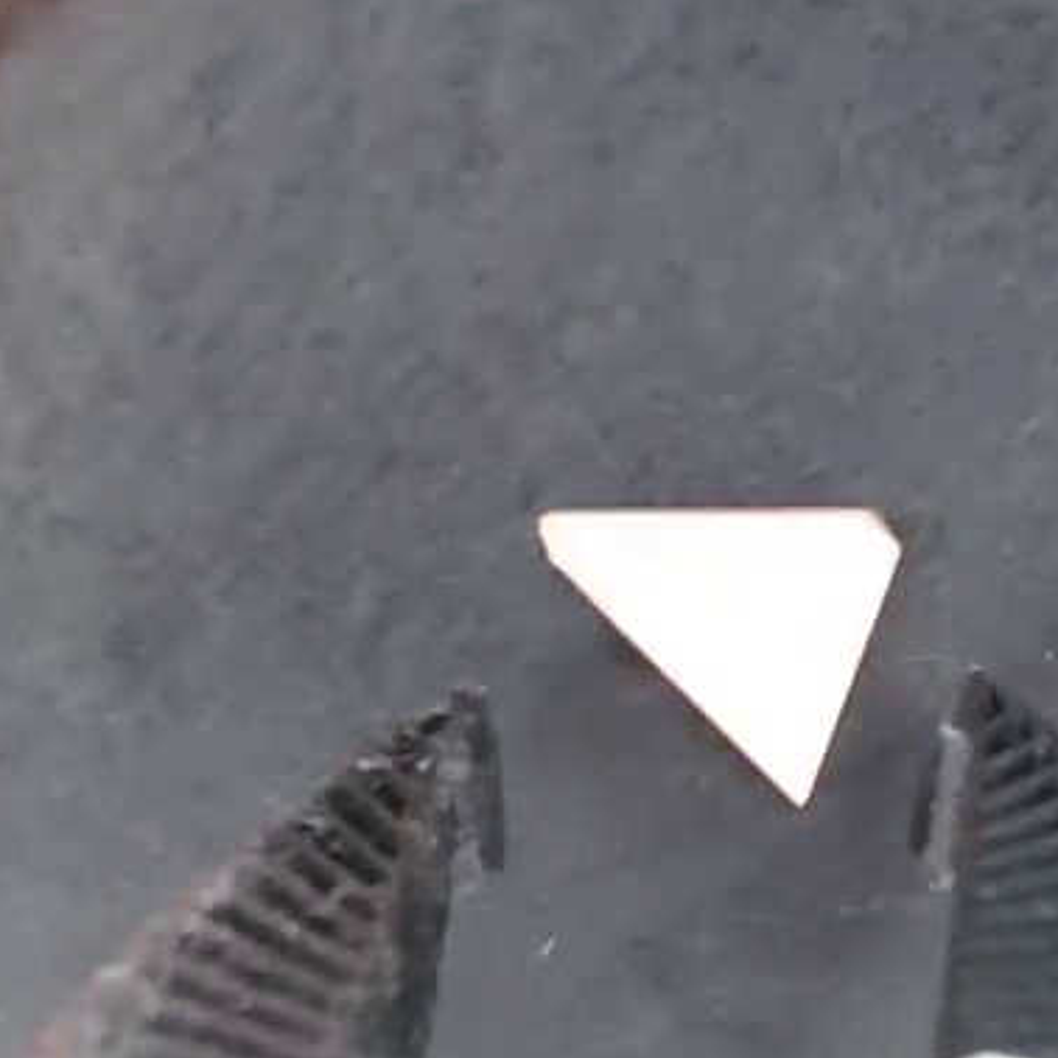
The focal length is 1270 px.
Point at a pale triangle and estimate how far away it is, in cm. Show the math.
Location: (740, 603)
Endpoints: (662, 671), (823, 507)
Apparent size = √((823 - 662)² + (671 - 507)²) = 230 px
Physical size ≈ 2.5 cm
Distance = focal length × physical size / apparent size = 1270 × 2.5 / 230 = 13.8 cm
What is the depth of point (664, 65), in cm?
11.2
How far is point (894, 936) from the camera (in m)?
0.16
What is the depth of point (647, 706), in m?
0.14
